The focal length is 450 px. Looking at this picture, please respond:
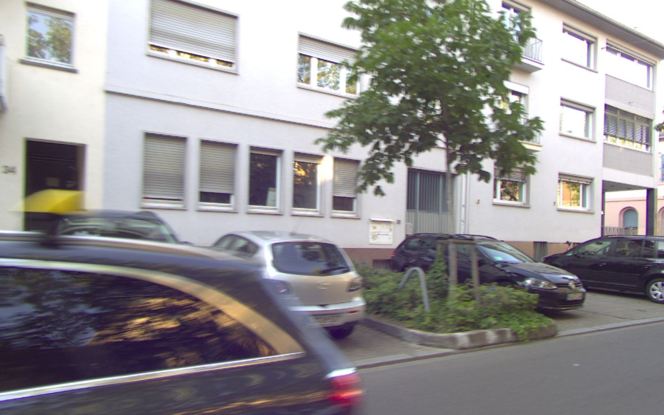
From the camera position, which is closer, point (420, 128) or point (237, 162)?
point (420, 128)

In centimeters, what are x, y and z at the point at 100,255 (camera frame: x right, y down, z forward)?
(-79, 15, 145)

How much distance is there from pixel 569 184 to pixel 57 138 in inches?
849

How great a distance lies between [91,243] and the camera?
1.45 meters

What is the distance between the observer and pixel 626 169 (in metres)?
23.3

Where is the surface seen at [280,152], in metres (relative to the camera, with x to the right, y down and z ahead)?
(-1.44, -1.47, 12.40)

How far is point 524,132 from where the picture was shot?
7090 millimetres

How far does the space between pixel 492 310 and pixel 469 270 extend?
947 mm

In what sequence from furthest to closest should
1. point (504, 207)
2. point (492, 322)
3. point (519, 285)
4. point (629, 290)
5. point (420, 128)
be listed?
point (504, 207) > point (629, 290) > point (519, 285) > point (420, 128) > point (492, 322)

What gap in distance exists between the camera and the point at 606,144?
22.4 m

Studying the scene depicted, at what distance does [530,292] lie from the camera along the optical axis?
304 inches

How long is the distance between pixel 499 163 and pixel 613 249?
24.3 ft

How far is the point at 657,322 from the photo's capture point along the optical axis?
29.1ft

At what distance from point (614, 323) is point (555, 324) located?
139 cm

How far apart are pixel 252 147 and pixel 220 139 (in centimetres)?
99

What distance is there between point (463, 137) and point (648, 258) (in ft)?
24.1

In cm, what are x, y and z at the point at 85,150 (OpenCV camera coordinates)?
(-549, -122, 956)

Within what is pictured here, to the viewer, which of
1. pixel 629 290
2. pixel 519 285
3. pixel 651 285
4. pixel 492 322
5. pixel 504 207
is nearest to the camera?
pixel 492 322

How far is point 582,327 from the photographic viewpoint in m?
8.00

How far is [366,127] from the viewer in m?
8.68

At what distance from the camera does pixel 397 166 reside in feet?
48.7

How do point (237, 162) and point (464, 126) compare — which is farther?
point (237, 162)

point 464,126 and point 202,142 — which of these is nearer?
point 464,126
